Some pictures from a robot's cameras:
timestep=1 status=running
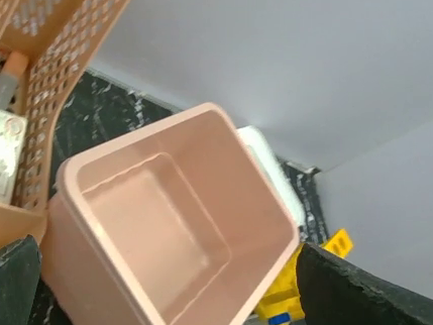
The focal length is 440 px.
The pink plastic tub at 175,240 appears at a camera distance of 603 mm.
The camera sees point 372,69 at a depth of 810 mm.
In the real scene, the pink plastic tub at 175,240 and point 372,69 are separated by 474 mm, point to point.
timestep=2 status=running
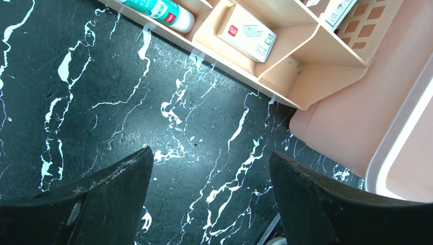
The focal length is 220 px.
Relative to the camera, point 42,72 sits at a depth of 192 mm.
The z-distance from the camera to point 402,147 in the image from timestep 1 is 977 mm.
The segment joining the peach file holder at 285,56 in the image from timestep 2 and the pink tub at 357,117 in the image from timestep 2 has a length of 96 mm.
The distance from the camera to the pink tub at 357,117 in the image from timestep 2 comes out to 219 mm.
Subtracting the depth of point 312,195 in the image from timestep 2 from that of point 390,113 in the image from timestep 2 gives 111 mm.
